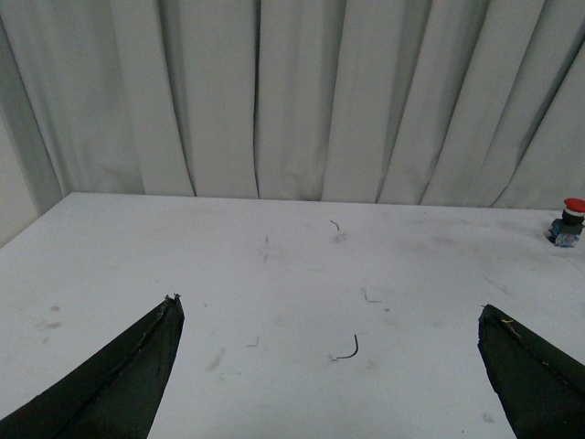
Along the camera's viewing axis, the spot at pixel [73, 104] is 59 cm out.
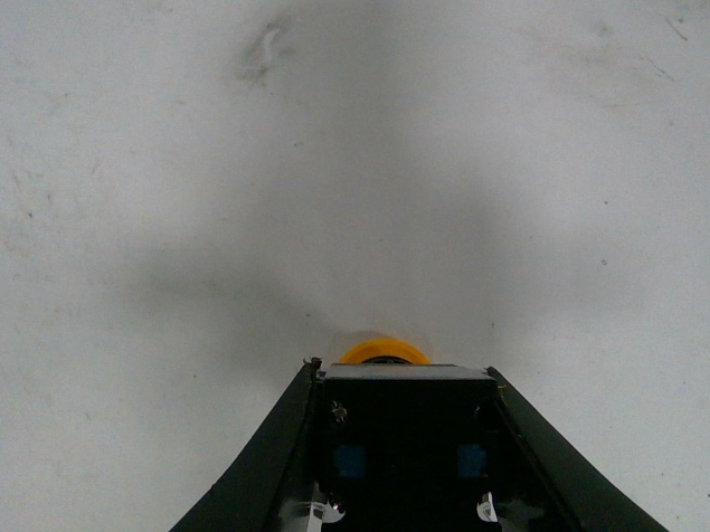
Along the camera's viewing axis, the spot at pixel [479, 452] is 8 cm out.
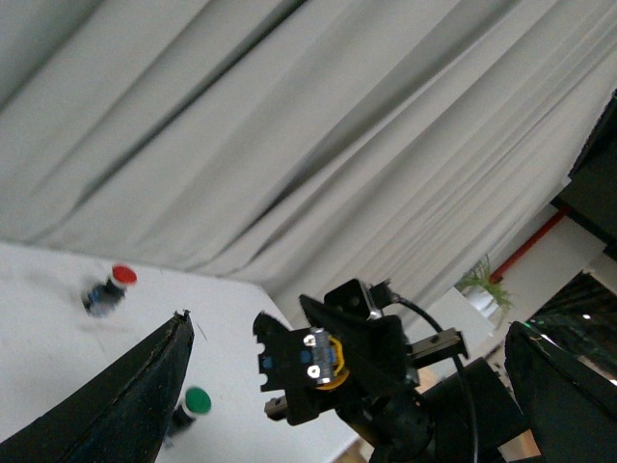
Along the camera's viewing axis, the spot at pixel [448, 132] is 106 cm out.
